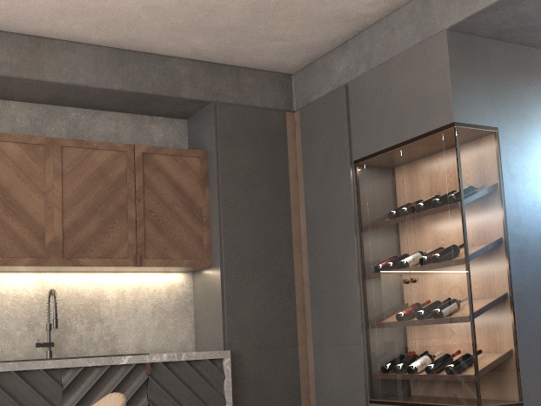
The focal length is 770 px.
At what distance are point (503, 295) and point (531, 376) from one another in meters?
0.50

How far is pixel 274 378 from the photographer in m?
5.47

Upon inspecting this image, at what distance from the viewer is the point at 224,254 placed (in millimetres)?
5455

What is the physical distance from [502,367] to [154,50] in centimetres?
313

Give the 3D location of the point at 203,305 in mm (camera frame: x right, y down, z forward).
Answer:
(-491, 756, 5652)

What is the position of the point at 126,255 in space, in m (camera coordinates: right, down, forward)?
(-0.99, 0.36, 5.27)

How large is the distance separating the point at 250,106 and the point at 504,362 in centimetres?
266

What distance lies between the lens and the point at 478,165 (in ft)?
14.7

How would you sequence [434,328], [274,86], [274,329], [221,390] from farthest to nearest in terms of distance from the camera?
1. [274,86]
2. [274,329]
3. [221,390]
4. [434,328]

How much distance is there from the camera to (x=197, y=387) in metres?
5.12

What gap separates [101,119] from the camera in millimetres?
5724

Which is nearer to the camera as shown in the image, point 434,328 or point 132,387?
point 434,328

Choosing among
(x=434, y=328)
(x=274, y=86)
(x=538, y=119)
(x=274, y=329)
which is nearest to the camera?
(x=434, y=328)

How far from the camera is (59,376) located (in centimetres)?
469

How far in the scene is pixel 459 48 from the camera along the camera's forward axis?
15.0 ft

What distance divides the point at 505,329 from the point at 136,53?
3.08 metres

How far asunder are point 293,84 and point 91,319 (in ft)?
7.70

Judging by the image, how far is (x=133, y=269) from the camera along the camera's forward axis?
546cm

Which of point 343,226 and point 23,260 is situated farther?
point 343,226

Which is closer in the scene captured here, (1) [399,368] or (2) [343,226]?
(1) [399,368]

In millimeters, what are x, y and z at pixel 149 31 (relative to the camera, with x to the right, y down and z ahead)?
(-800, -1125, 5118)

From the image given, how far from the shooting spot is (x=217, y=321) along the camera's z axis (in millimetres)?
5434

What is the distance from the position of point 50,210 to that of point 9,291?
2.11 ft
